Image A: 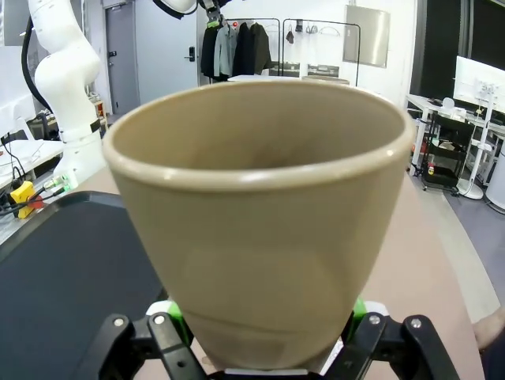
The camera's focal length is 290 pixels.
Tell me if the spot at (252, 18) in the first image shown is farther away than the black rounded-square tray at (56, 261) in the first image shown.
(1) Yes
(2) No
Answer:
1
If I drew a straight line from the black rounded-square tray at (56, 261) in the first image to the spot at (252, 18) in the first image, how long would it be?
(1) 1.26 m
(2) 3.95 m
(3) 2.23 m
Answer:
2
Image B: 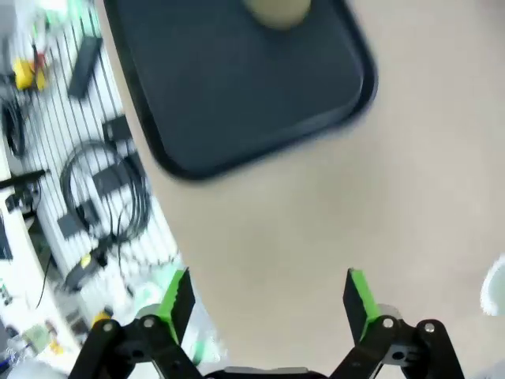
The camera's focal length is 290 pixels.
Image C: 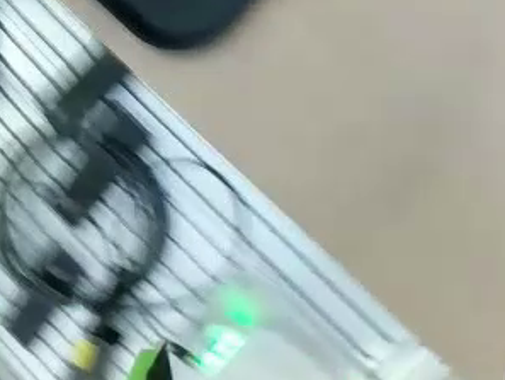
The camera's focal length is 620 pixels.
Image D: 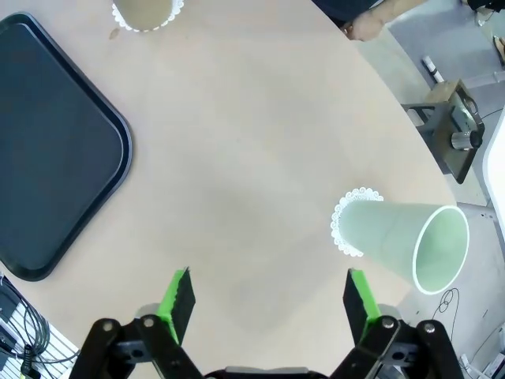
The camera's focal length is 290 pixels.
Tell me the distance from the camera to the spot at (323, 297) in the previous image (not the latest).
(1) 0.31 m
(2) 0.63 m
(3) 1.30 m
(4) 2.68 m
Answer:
2
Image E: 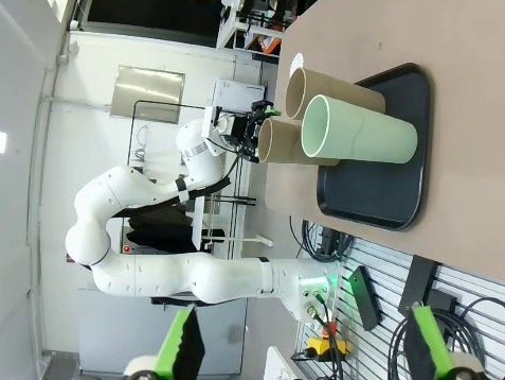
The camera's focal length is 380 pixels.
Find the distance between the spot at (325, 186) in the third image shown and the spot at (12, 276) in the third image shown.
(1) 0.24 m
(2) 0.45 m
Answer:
2
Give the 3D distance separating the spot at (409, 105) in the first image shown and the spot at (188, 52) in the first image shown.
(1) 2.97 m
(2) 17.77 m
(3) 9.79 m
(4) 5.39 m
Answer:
1
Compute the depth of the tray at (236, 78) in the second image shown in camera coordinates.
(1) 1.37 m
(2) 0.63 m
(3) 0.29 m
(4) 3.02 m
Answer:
3
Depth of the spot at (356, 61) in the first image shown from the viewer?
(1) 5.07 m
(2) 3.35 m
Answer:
2
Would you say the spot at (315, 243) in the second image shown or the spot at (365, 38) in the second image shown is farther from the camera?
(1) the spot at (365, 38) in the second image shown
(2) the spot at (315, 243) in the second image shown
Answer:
2
